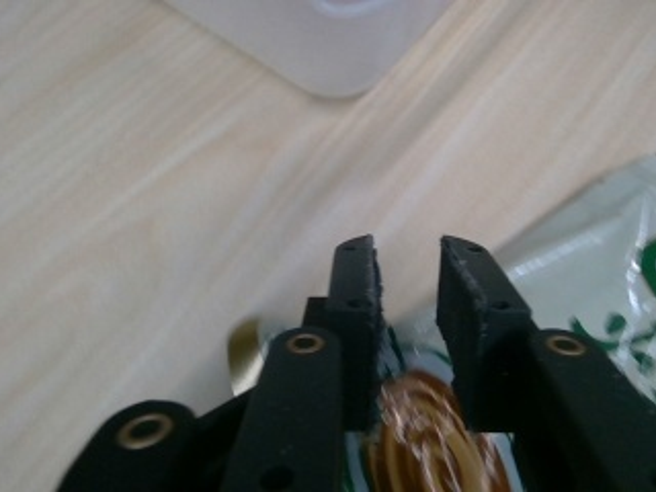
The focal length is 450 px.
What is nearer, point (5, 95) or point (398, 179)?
point (398, 179)

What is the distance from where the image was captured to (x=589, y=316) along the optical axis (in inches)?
5.60

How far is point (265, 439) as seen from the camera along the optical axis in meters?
0.05

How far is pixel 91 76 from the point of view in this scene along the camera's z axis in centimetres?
18.9

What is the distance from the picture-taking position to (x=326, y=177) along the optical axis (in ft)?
0.55

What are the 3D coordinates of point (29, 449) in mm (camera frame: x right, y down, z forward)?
(-86, 59, 137)

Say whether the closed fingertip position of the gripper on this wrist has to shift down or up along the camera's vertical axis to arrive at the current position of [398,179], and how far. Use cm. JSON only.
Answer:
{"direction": "up", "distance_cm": 3.2}

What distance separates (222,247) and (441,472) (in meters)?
0.10

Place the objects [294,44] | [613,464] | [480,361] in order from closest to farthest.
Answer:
[613,464] → [480,361] → [294,44]

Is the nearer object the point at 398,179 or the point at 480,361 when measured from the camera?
the point at 480,361

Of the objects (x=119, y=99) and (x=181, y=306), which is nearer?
(x=181, y=306)

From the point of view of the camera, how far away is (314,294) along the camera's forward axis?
151 mm

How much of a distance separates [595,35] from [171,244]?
0.647 feet

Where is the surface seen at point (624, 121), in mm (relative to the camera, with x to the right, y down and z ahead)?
(120, -50, 169)

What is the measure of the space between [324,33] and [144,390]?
0.412 ft

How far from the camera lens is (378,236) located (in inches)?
6.20

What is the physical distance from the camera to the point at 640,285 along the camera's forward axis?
14.5 cm

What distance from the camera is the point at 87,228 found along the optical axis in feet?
0.54

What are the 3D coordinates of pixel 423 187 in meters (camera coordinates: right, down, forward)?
(0.036, -0.022, 0.163)

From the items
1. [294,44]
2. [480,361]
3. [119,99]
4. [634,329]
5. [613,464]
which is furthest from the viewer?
[119,99]

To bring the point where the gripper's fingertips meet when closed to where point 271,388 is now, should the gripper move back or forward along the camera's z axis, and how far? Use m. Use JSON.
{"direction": "back", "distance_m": 0.049}

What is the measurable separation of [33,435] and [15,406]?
0.01 meters

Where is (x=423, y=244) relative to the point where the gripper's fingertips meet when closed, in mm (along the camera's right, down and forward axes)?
(14, -8, 43)

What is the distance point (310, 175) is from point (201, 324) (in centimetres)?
6.5

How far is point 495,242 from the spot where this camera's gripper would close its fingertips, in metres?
0.06

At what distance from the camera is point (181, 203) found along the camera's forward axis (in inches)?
6.54
